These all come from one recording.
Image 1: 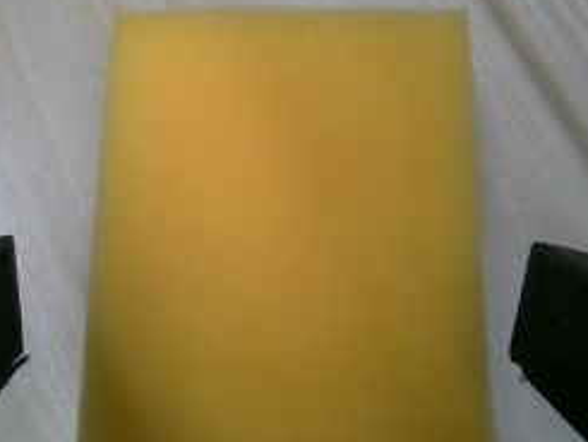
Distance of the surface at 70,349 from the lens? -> 0.116 metres
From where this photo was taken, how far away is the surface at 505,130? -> 0.133 metres
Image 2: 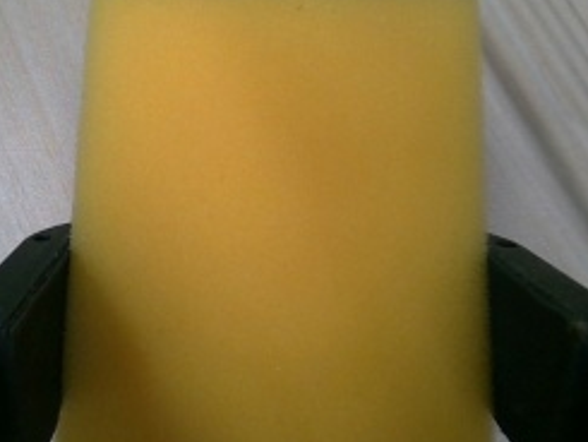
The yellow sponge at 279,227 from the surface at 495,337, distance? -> 0.038 metres
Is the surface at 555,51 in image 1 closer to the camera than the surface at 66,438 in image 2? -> No
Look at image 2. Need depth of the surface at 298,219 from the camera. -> 0.084 metres
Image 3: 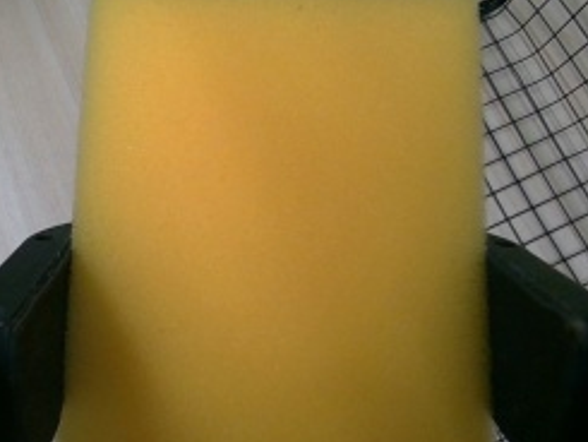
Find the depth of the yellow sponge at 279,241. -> 0.083 metres
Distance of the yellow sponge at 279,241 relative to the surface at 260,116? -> 0.020 metres
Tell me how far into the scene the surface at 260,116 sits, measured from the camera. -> 0.084 metres
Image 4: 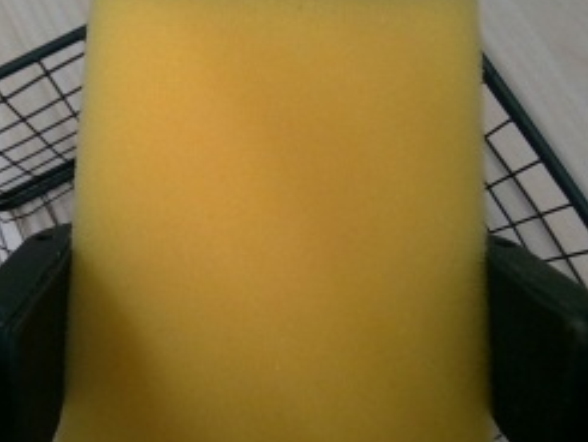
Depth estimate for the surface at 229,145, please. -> 0.082 metres
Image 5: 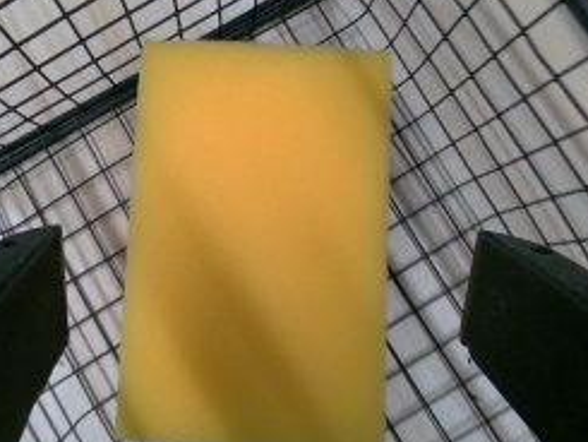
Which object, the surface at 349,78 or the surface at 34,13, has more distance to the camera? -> The surface at 34,13
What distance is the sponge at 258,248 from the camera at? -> 0.138 metres
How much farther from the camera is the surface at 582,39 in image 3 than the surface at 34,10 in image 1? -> 0.150 metres
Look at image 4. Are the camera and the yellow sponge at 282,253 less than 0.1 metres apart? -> Yes
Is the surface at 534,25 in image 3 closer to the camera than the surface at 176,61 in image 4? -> No
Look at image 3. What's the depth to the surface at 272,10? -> 0.086 metres
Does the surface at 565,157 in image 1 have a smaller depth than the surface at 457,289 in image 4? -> No
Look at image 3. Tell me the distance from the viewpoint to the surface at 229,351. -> 0.080 metres
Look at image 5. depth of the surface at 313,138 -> 0.142 metres
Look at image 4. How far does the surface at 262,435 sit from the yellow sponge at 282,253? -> 0.028 metres
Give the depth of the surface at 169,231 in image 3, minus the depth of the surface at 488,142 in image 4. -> -0.142 metres
